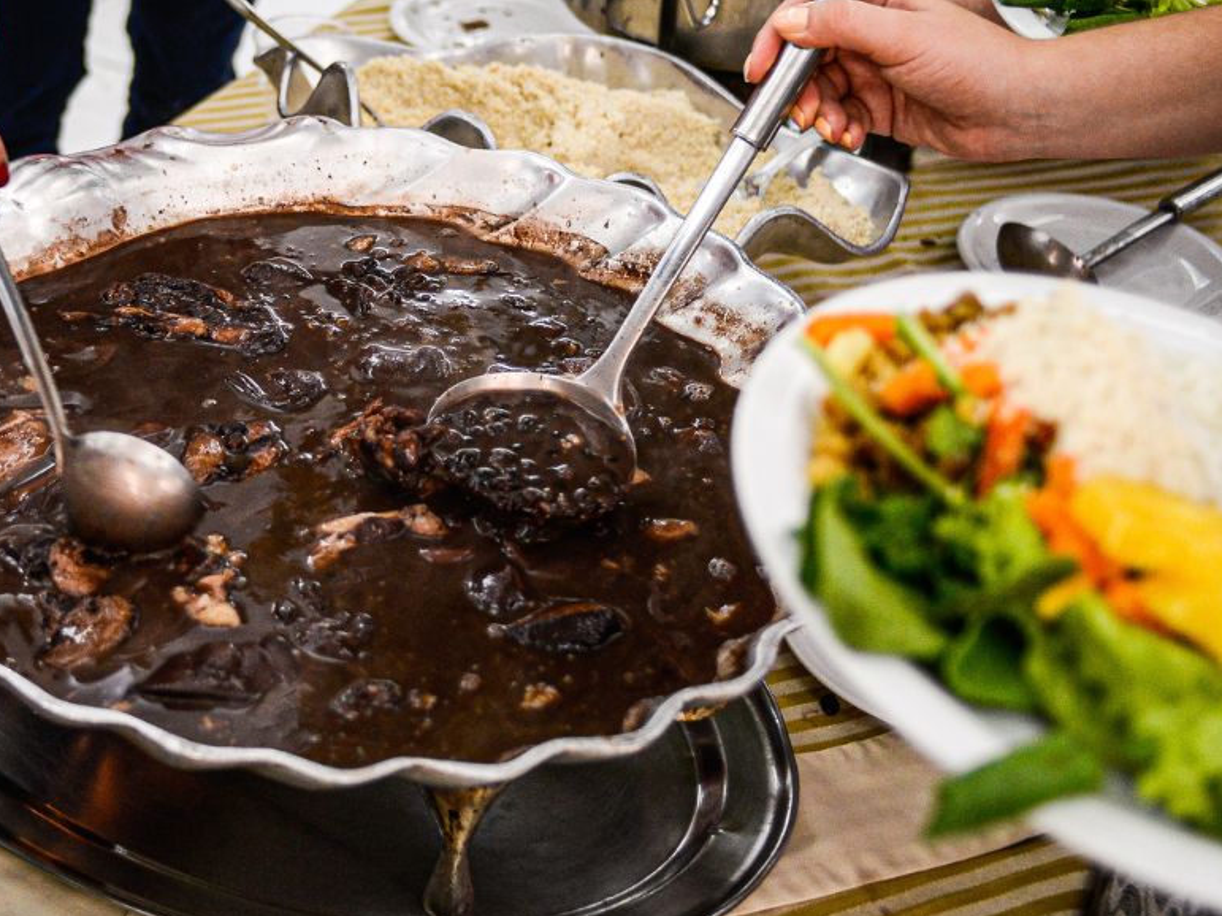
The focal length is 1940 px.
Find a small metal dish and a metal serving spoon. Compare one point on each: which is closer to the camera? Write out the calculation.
Small metal dish: pixel (644, 73), depth ~ 128.9 cm
Metal serving spoon: pixel (717, 192), depth ~ 92.1 cm
Comparison: 92.1 < 128.9
Answer: metal serving spoon
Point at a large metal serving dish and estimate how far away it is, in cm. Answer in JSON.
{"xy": [233, 187], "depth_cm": 110.3}
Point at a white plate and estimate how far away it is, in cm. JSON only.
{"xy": [1127, 273], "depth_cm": 119.0}
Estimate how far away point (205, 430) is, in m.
0.924
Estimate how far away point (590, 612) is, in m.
0.829
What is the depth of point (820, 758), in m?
0.887
